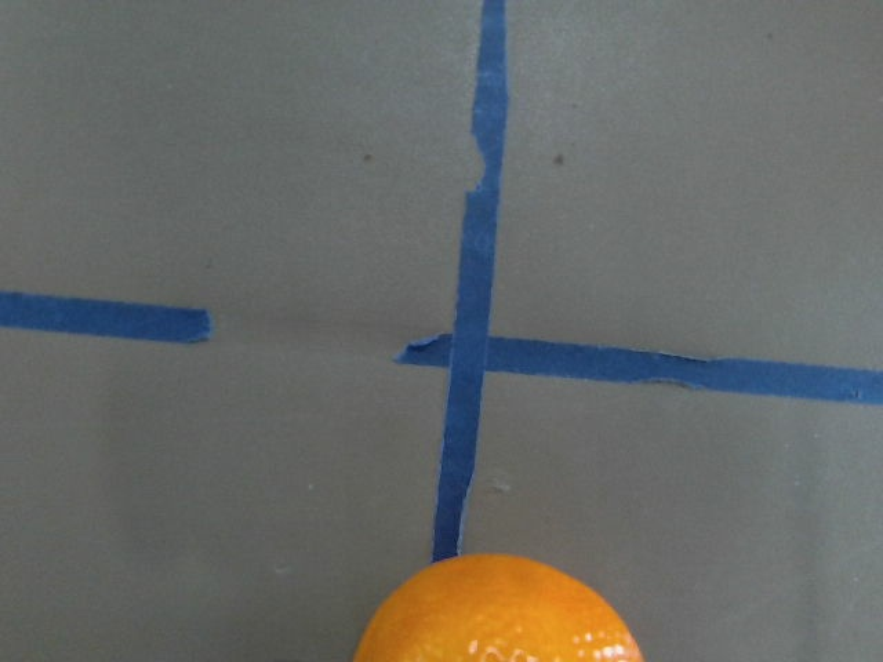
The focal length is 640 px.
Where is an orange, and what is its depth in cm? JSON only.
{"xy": [476, 607], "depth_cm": 13.7}
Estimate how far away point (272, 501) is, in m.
0.176
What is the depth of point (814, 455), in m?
0.183
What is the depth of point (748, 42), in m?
0.188
